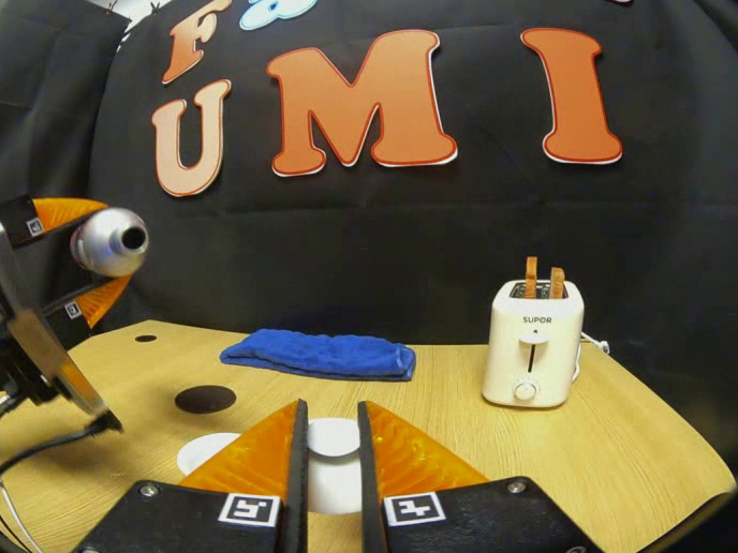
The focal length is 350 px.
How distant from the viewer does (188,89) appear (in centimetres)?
71.6

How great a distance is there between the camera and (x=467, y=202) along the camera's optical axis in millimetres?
552

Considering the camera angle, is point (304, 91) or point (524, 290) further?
point (304, 91)

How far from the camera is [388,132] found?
560mm

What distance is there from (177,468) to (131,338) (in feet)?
1.88

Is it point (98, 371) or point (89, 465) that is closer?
point (89, 465)

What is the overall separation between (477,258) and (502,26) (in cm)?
50.2

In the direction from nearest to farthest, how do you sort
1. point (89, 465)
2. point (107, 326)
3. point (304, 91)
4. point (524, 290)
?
point (89, 465) < point (524, 290) < point (304, 91) < point (107, 326)

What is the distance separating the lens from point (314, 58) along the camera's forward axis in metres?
0.57

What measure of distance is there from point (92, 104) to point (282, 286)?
1.12 m

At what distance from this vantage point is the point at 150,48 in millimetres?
776

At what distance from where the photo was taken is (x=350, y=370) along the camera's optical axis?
0.53 m

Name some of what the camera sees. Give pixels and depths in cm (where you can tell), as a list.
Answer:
- wooden table [604, 460]
- folded blue cloth [320, 355]: 58.3 cm
- dark round coaster [205, 399]: 44.7 cm
- cream toaster [532, 342]: 35.3 cm
- bottle [108, 242]
- cable [1, 462]

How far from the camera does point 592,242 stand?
1.626 ft

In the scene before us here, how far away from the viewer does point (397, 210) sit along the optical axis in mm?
599

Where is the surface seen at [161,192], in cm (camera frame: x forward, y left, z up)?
(77.2, 55.2, 25.2)

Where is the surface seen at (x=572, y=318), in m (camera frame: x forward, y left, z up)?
(0.345, -0.235, -0.058)

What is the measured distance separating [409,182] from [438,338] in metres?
0.34
